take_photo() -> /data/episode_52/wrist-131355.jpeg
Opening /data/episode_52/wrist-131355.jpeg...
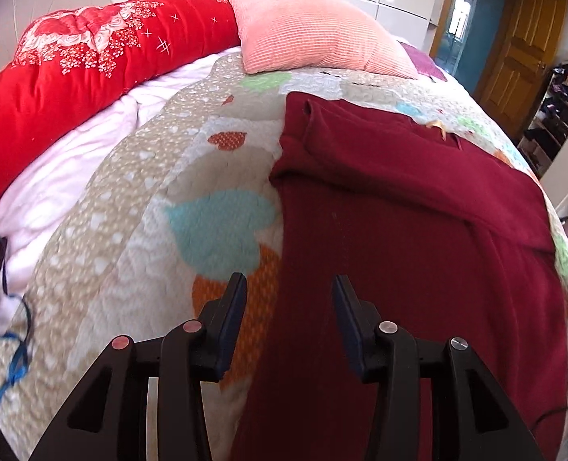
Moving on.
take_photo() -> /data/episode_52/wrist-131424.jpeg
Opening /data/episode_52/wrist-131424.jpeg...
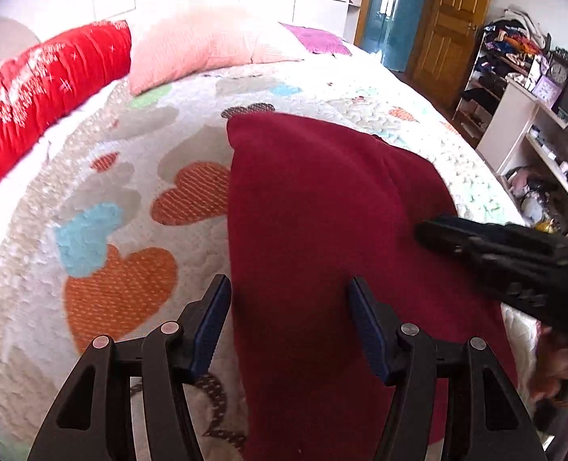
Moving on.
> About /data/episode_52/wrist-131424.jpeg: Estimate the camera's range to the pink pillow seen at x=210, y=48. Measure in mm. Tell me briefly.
376 mm.
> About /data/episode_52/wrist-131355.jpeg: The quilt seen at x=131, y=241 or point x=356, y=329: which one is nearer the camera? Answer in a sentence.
Point x=356, y=329 is in front.
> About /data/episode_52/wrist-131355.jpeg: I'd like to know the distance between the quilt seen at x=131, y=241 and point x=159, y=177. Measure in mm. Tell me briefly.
Roughly 76 mm in a straight line.
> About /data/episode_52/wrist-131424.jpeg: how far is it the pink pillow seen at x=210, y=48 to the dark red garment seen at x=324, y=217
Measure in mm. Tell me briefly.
~453 mm
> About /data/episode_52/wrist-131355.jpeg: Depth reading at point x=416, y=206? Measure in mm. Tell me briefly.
206 mm or so.
